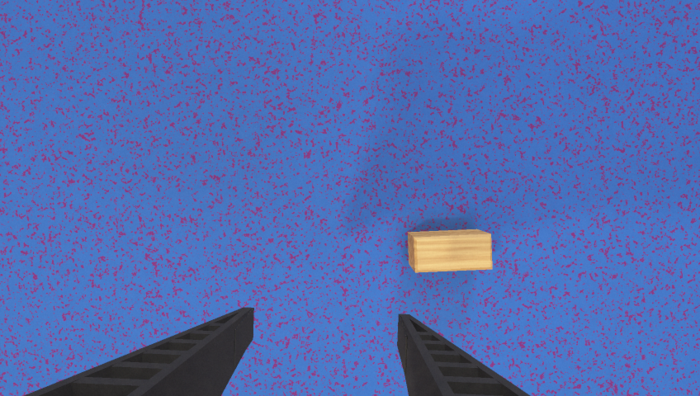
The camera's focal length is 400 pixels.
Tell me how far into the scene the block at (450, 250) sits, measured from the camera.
Its depth is about 23.4 centimetres.
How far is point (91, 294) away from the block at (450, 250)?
23.6 centimetres or so.
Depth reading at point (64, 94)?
Maybe 26.3 centimetres.
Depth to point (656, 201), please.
It's about 26.1 centimetres away.
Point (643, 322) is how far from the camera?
Around 26.4 centimetres.
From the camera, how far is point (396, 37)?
Roughly 26.0 centimetres.
